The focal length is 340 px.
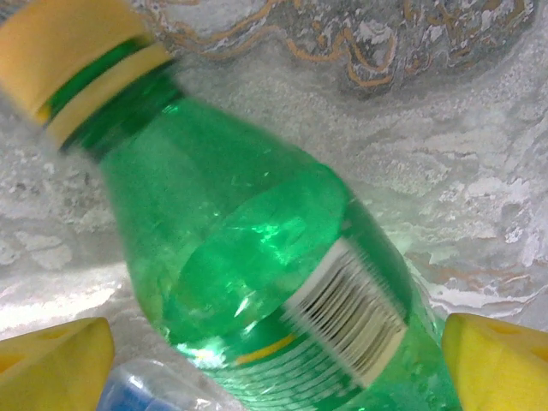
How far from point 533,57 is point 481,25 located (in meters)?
0.027

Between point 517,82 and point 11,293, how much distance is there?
19.5cm

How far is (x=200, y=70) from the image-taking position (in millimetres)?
101

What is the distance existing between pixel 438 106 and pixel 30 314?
0.529ft

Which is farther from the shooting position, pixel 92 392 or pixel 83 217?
pixel 83 217

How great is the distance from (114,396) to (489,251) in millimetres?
170

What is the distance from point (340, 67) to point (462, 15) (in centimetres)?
4.7

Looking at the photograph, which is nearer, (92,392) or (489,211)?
(92,392)

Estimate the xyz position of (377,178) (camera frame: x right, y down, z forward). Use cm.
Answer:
(3.8, -1.0, 12.6)

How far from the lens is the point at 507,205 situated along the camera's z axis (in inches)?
5.68

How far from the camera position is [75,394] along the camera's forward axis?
0.255 ft

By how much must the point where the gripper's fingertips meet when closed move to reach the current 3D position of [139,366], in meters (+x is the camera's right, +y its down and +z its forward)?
(-0.053, 0.026, 0.034)

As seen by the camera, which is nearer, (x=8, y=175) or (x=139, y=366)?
(x=8, y=175)

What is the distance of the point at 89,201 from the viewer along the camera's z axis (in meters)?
0.105

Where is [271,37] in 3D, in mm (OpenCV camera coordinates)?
(-1, -52, 102)

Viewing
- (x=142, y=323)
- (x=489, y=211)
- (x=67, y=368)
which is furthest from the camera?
(x=489, y=211)

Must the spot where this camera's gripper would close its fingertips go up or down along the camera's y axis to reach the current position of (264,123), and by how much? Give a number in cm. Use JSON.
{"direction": "up", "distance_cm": 6.2}

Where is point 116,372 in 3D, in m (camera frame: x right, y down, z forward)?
(-0.060, 0.063, 0.126)

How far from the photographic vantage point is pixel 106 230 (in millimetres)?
109

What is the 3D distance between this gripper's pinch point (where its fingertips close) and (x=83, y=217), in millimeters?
71

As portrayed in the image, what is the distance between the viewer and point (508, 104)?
129 mm

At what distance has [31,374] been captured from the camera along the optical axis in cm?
6.5

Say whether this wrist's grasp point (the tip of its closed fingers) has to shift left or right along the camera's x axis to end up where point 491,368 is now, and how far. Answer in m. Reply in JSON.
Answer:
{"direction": "right", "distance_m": 0.048}

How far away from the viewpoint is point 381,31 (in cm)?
10.9

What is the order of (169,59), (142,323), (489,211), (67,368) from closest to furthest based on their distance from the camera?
(67,368), (169,59), (142,323), (489,211)

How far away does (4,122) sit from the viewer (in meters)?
0.094
